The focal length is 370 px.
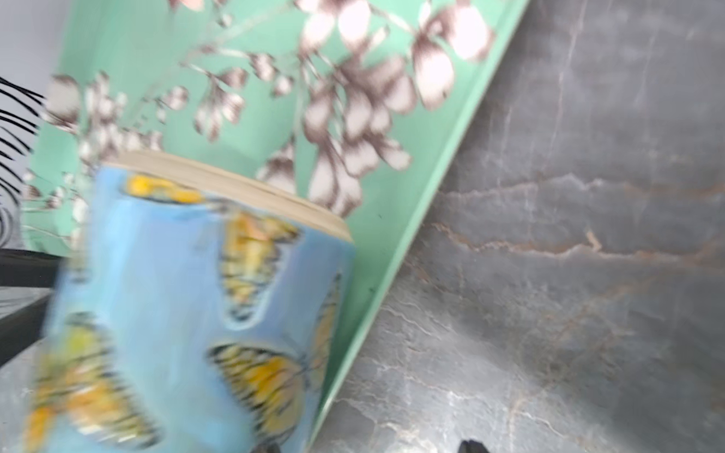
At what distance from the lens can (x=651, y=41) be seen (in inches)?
4.52

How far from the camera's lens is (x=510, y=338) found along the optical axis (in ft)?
0.410

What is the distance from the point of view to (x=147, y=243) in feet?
0.319

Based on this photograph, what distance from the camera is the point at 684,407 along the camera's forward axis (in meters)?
0.100

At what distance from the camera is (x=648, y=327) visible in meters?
0.107

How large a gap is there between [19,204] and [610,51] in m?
0.533

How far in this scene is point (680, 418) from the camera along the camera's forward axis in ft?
0.330

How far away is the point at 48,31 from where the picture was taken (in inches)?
14.38

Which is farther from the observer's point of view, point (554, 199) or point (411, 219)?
point (411, 219)

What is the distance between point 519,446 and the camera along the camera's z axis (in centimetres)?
12.0

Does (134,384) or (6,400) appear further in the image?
(6,400)

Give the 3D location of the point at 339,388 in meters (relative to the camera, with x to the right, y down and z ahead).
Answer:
(-0.010, 0.067, 0.156)

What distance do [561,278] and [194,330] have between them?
11.4 cm

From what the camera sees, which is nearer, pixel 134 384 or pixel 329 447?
pixel 134 384

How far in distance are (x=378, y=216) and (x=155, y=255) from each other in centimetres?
8.2

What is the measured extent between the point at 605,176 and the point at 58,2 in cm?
47.3

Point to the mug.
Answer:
(174, 350)

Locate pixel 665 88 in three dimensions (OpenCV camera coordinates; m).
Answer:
(0.092, -0.039, 0.112)
